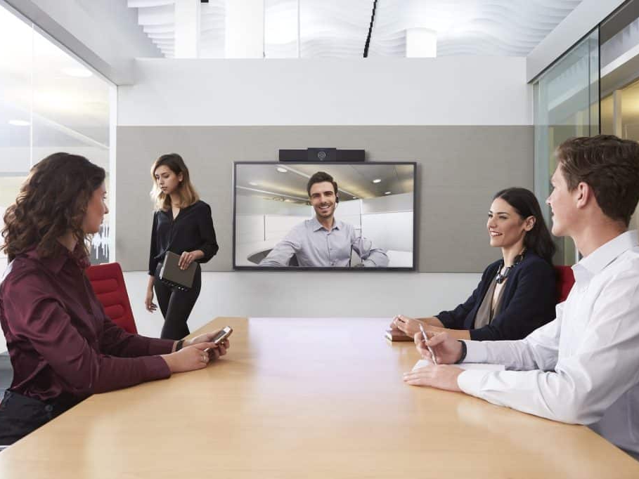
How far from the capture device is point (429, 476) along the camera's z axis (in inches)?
36.1

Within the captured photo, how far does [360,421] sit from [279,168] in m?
3.96

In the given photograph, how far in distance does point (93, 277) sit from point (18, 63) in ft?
5.59

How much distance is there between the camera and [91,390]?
4.79 ft

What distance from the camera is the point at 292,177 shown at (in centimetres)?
499

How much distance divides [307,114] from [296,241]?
3.79ft

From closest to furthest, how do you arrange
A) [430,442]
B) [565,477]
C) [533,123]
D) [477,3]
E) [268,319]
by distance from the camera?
[565,477]
[430,442]
[268,319]
[533,123]
[477,3]

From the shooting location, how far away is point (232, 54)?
5507 mm

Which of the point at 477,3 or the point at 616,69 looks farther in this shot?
the point at 477,3

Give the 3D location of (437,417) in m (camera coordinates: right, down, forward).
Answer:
(0.26, 0.39, 1.22)

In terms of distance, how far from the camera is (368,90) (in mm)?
5024

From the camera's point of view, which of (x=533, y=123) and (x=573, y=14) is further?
(x=533, y=123)

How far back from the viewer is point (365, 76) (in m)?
5.02

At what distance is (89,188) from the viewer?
1.75 m

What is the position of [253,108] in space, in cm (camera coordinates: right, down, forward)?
(-60, -118, 502)

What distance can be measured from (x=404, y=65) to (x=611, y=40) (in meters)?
1.73

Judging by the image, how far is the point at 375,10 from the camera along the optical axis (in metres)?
6.16

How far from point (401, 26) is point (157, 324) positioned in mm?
4408

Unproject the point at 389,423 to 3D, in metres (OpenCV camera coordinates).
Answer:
(0.15, 0.39, 1.18)

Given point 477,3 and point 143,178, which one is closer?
point 143,178

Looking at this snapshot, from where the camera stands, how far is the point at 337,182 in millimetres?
4984

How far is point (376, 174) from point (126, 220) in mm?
2295

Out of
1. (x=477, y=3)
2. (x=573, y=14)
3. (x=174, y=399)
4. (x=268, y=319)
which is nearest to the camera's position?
(x=174, y=399)
